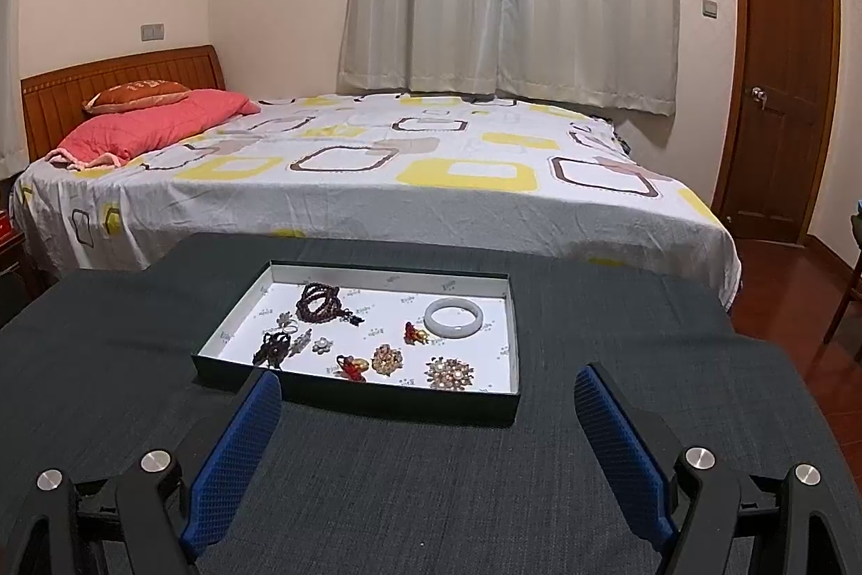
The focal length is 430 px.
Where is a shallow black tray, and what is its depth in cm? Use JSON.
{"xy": [354, 400], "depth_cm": 36.9}
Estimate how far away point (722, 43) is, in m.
1.557
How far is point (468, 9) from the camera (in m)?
1.713
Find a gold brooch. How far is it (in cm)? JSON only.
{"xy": [451, 373], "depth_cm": 41.0}
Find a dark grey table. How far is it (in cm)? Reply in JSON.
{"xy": [423, 524], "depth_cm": 27.2}
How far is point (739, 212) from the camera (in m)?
1.910
